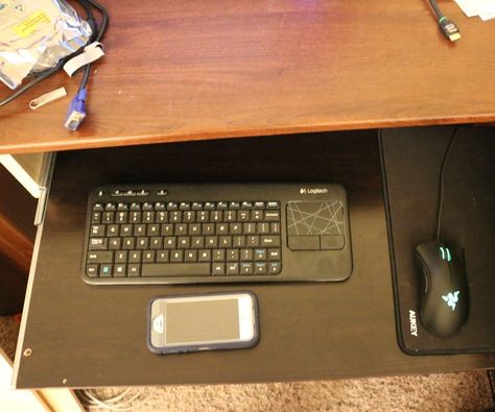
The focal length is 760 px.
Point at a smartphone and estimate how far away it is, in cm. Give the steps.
Pixel: (203, 322)
Opposite edges: (148, 326), (257, 317)
Size in pixels = sqrt((257 - 148)^2 + (326 - 317)^2) = 109 px
Real size ≈ 14.0 cm
Depth = focal length * real size / size in pixels = 760 * 14.0 / 109 = 97.6 cm
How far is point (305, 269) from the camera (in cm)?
100.2
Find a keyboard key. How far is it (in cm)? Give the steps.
Pixel: (175, 269)
Opposite edges: (141, 270), (209, 269)
Size in pixels = sqrt((209 - 141)^2 + (270 - 269)^2) = 68 px
Real size ≈ 8.9 cm
Depth = focal length * real size / size in pixels = 760 * 8.9 / 68 = 99.5 cm
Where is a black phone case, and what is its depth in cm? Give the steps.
Pixel: (203, 345)
Opposite edges: (146, 334), (258, 321)
Size in pixels = sqrt((258 - 146)^2 + (334 - 321)^2) = 113 px
Real size ≈ 14.3 cm
Depth = focal length * real size / size in pixels = 760 * 14.3 / 113 = 96.2 cm
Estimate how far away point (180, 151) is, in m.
1.10
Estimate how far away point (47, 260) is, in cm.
101.7
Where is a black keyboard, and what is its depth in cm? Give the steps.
Pixel: (217, 234)
Opposite edges: (86, 236), (347, 232)
Size in pixels = sqrt((347 - 86)^2 + (236 - 232)^2) = 261 px
Real size ≈ 34.8 cm
Depth = focal length * real size / size in pixels = 760 * 34.8 / 261 = 101.3 cm
